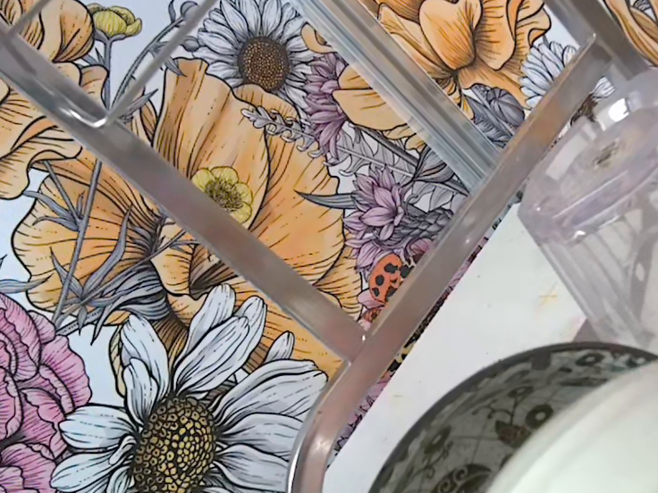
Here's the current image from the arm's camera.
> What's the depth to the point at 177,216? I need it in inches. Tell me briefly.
Measured from the camera, the point at 177,216 is 8.3 in away.
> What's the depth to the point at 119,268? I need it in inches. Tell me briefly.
Measured from the camera, the point at 119,268 is 26.1 in away.
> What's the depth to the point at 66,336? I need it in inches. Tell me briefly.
Measured from the camera, the point at 66,336 is 25.6 in away.
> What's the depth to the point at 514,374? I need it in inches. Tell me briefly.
Measured from the camera, the point at 514,374 is 5.8 in away.
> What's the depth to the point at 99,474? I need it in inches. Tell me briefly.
Measured from the camera, the point at 99,474 is 25.5 in away.
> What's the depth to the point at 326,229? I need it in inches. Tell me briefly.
Measured from the camera, the point at 326,229 is 27.7 in away.
